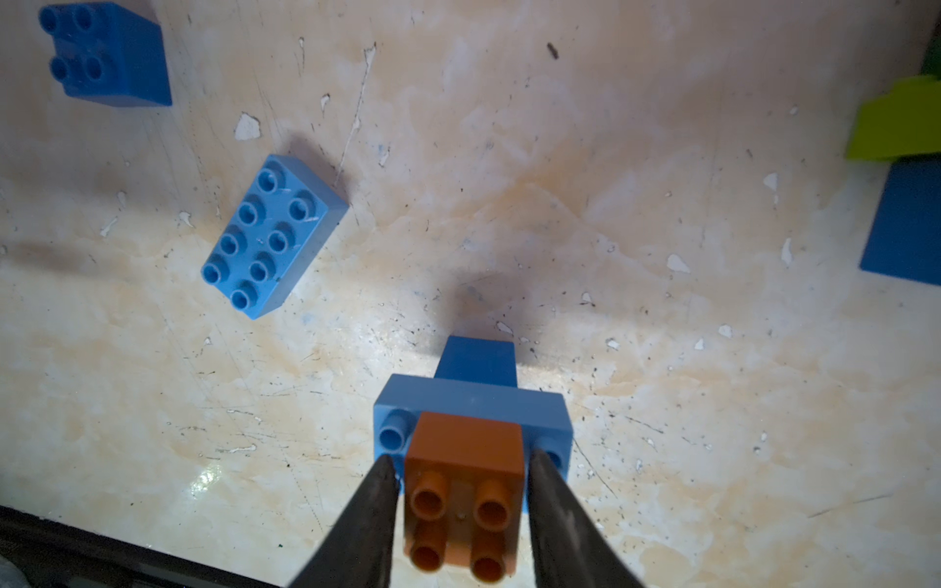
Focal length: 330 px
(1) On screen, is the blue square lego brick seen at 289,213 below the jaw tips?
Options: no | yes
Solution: no
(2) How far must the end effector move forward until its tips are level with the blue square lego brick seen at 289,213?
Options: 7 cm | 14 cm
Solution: 7 cm
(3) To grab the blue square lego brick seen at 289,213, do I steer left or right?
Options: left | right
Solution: left
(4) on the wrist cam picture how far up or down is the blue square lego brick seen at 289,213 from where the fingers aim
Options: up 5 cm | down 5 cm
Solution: up 5 cm
